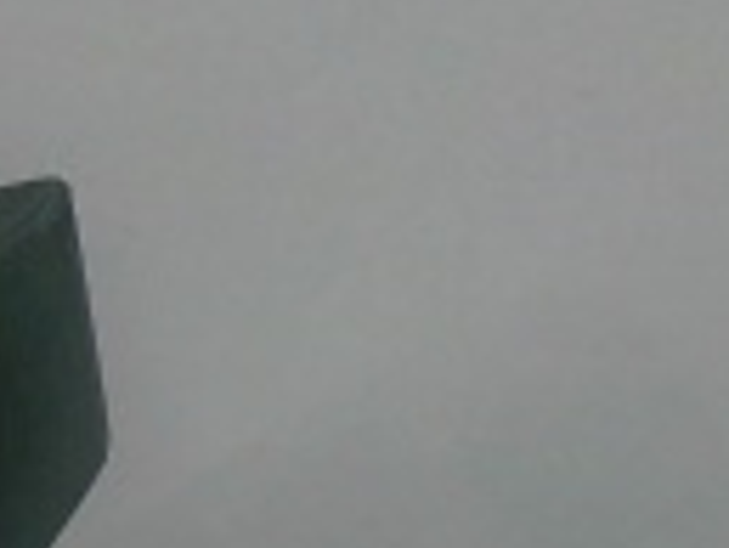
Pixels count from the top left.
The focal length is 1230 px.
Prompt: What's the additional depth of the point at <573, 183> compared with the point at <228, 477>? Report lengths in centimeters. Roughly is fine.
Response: approx. 3 centimeters

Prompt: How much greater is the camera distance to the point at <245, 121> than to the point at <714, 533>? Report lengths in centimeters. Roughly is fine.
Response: approx. 7 centimeters

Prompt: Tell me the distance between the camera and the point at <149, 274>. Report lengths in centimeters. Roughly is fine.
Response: approx. 20 centimeters

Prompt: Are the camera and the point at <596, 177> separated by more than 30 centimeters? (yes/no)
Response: no

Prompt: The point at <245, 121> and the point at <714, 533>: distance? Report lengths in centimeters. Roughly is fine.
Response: approx. 12 centimeters

